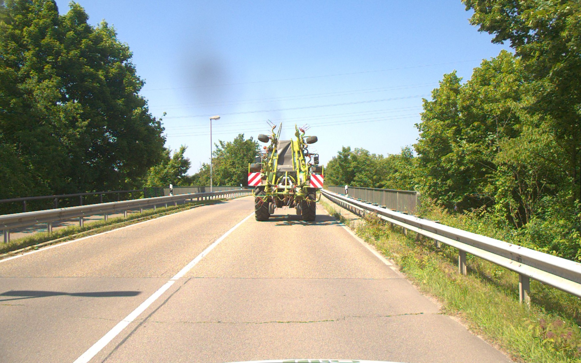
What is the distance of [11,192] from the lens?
63.3ft

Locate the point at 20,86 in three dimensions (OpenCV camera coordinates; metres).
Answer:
(-12.69, -4.07, 22.58)

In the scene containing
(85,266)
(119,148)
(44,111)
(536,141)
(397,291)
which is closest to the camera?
(397,291)

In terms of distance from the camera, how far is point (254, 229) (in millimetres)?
14962

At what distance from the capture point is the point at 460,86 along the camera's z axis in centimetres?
1872

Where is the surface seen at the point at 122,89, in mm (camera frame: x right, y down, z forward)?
(-10280, -5073, 29116)

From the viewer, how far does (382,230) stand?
39.4 ft

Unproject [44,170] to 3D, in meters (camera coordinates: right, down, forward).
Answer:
(-11.58, -0.37, 22.50)

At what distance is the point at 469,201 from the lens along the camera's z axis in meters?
19.4

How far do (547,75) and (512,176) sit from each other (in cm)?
714

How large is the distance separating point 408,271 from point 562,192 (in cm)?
738

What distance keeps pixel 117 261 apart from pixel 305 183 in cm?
856

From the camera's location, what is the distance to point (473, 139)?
17094mm

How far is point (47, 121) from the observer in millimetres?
22200

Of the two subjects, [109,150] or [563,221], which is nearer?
[563,221]

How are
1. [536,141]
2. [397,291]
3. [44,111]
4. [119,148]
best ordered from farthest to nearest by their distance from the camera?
[119,148] > [44,111] > [536,141] > [397,291]

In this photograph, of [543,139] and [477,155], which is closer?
[543,139]

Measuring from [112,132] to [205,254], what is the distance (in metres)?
22.8

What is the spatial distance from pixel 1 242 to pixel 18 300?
6.42 m

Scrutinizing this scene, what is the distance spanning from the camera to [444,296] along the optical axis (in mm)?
6149

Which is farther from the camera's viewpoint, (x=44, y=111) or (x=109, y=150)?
(x=109, y=150)

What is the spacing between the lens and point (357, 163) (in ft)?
200

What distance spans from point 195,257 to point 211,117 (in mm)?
30771
